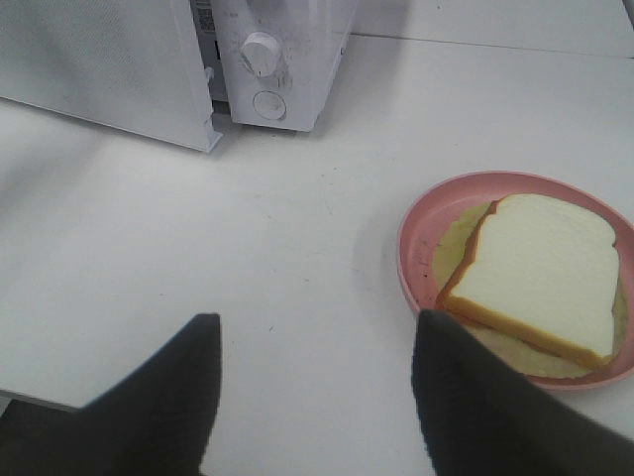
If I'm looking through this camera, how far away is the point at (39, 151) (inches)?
21.6 inches or so.
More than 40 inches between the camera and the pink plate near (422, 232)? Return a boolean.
False
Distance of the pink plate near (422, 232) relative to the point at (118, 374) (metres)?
It comes to 0.277 metres.
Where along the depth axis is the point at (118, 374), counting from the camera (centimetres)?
That's 37.6 centimetres.
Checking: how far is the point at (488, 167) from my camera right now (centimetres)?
I'd say 52.2 centimetres.
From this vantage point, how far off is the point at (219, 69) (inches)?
It's roughly 19.9 inches from the lens.
